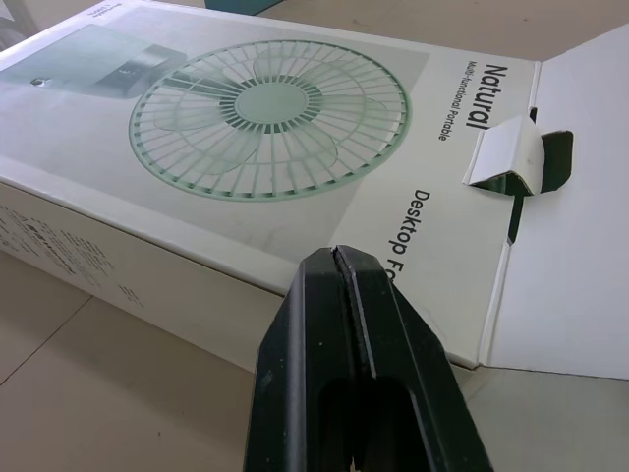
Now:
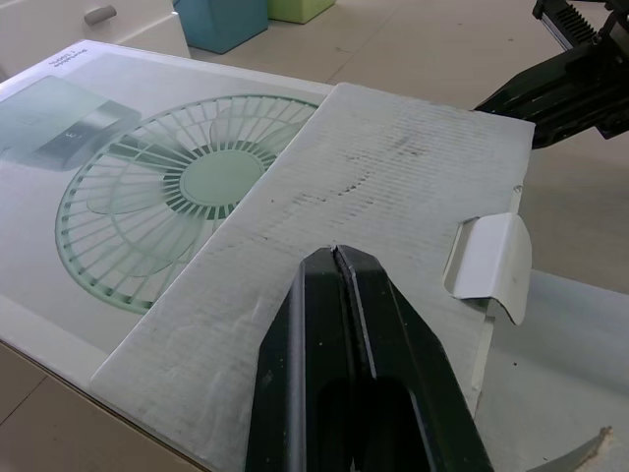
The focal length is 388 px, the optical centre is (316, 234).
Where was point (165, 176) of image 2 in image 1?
[220, 102]
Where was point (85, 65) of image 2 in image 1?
[123, 16]
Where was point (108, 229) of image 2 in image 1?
[178, 141]
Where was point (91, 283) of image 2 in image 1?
[174, 180]
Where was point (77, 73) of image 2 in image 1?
[117, 22]
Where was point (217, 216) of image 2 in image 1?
[273, 131]
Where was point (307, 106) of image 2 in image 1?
[337, 49]
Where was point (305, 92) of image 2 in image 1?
[334, 38]
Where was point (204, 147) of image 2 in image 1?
[251, 80]
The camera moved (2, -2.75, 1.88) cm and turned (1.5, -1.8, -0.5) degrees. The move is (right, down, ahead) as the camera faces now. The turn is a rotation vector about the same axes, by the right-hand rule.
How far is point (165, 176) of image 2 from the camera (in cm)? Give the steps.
Same point in image 1: (220, 102)
Lens distortion: small
Without the rotation = (220, 102) rotated by (-1.5, 1.8, 0.5) degrees = (235, 113)
Parallax in x = 235 − 165 = 70 px
Pixels from centre = 235 − 316 = -81 px
Depth = (focal length × move right − pixels from centre × move ahead) ÷ parallax = (388 × 2 − (-81) × 1.88) ÷ 70 = (776 − (-152.28)) ÷ 70 = 928.28 ÷ 70 = 13.3 cm
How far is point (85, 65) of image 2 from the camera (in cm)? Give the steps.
Same point in image 1: (123, 16)
Lens distortion: small
Without the rotation = (123, 16) rotated by (-1.5, 1.8, 0.5) degrees = (142, 31)
Parallax in x = 142 − 85 = 57 px
Pixels from centre = 142 − 316 = -174 px
Depth = (focal length × move right − pixels from centre × move ahead) ÷ parallax = (388 × 2 − (-174) × 1.88) ÷ 57 = (776 − (-327.12)) ÷ 57 = 1103.12 ÷ 57 = 19.4 cm
